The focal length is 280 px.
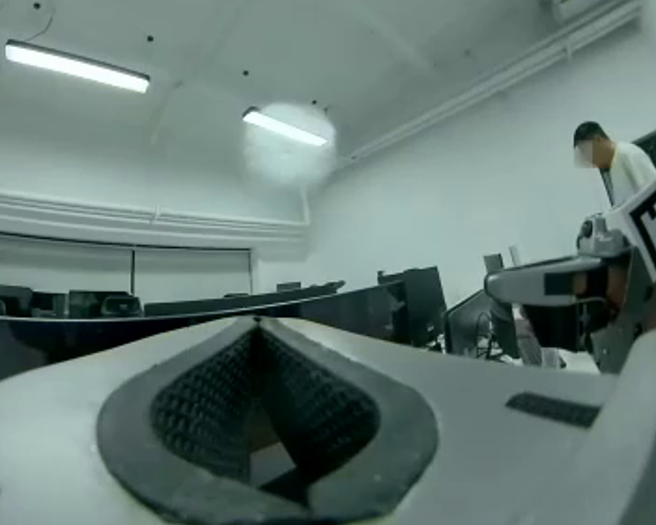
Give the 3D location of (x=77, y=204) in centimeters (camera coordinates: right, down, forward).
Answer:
(-242.9, -43.1, 205.2)

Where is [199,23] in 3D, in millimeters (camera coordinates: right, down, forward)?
(-1046, -2037, 1668)

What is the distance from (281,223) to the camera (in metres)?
4.078

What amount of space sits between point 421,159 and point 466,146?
1.958 ft

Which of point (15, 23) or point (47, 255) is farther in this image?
point (47, 255)

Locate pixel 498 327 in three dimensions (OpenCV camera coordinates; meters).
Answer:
(0.683, 0.285, 1.140)

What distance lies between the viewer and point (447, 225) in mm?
3449

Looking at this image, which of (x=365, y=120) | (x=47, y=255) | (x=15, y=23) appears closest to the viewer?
(x=15, y=23)

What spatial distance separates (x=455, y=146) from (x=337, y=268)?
95.83 inches

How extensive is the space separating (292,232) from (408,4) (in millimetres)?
3496

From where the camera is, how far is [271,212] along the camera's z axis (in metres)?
4.270

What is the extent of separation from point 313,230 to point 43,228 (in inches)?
152.92

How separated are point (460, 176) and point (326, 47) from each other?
2.170 meters

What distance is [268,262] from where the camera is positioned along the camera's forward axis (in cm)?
450.4

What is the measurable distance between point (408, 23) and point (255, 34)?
1.552 m

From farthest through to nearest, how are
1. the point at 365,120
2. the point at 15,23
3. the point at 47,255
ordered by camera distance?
1. the point at 365,120
2. the point at 47,255
3. the point at 15,23

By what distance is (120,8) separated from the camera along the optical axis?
4.059ft

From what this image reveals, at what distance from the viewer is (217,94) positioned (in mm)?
2589

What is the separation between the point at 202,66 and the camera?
2158mm

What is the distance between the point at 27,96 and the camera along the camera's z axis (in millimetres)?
1602

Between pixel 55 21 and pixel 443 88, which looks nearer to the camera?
pixel 55 21

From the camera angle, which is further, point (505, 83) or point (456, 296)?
point (456, 296)

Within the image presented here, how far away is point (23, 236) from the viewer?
206.5cm
